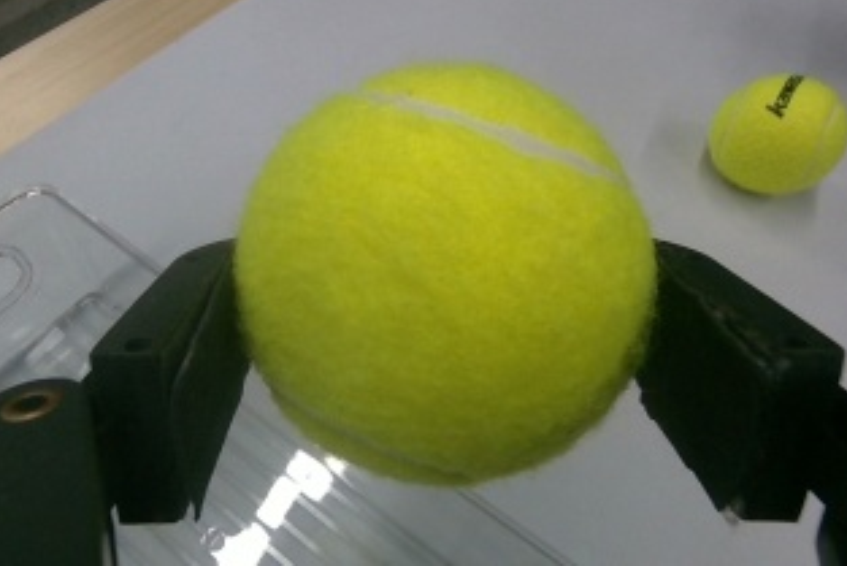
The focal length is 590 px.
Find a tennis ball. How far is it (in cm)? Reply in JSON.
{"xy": [777, 131], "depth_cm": 30.4}
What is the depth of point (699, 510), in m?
0.240
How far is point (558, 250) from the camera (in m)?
0.074
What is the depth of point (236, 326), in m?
0.091
